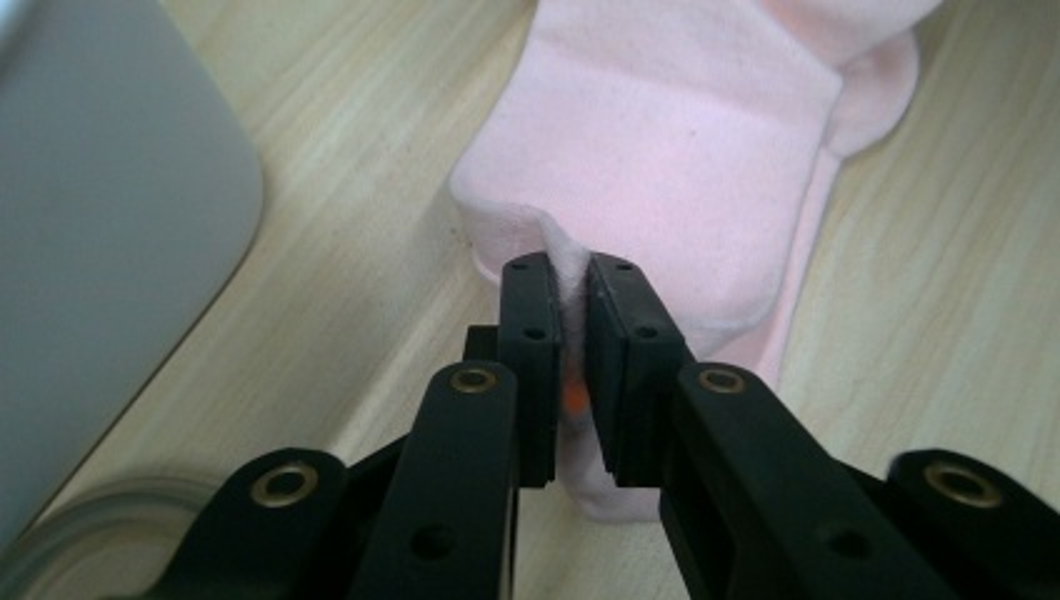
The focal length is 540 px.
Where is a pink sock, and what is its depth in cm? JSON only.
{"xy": [676, 118], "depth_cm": 13.5}
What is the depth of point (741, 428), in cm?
6.2
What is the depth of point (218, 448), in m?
0.121
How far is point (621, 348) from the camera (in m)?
0.078
